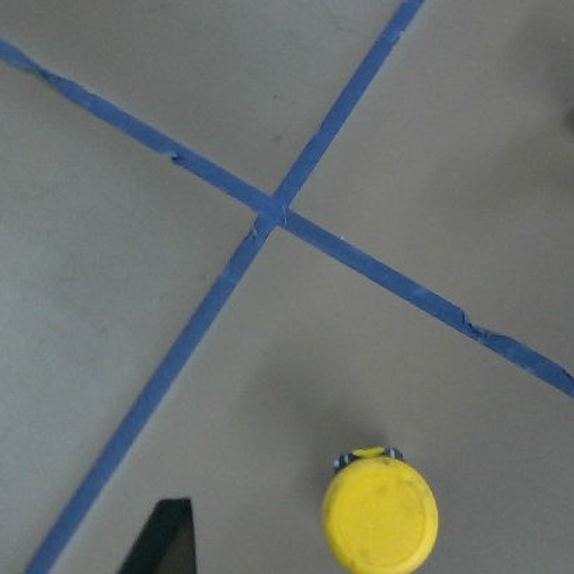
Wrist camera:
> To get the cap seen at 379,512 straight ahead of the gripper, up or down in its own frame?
Down.
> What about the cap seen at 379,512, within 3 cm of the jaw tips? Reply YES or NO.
NO.
